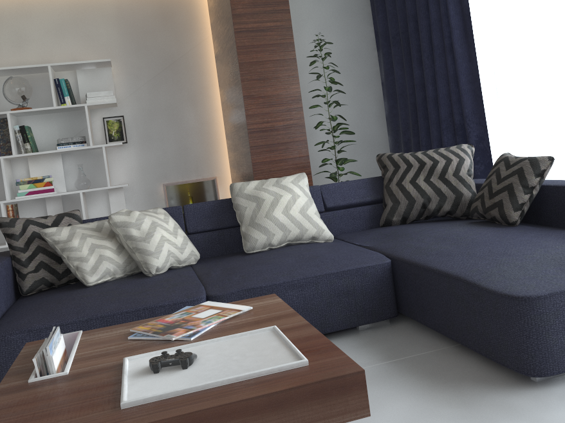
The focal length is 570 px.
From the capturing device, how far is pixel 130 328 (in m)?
1.81

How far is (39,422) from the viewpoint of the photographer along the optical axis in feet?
3.91

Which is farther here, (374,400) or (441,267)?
(441,267)

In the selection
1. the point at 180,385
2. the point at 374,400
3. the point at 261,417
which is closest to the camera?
the point at 261,417

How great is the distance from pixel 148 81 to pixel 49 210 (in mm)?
1430

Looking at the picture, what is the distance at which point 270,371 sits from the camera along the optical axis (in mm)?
1276

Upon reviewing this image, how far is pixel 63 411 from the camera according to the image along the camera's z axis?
123 cm

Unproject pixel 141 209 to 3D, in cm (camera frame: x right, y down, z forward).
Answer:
(-128, -2, 521)

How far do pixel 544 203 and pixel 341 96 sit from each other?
9.87 feet

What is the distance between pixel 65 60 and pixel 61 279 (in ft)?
9.28

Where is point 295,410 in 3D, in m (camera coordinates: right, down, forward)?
(0.03, 0.40, 1.19)

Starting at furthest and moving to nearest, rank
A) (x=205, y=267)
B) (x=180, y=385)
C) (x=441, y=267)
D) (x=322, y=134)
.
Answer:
(x=322, y=134) → (x=205, y=267) → (x=441, y=267) → (x=180, y=385)

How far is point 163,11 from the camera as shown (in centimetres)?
514

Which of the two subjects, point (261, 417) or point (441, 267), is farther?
point (441, 267)

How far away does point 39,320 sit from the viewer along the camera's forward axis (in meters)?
2.23

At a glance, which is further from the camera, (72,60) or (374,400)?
(72,60)

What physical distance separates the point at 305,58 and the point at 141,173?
190 cm

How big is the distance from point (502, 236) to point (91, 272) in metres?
1.86

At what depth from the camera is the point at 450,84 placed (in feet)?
14.4

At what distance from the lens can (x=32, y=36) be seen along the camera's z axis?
4.88 m

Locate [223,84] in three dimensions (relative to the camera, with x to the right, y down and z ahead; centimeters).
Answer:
(-52, -112, 493)

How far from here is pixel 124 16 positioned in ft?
16.6

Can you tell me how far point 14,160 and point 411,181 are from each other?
11.4 feet
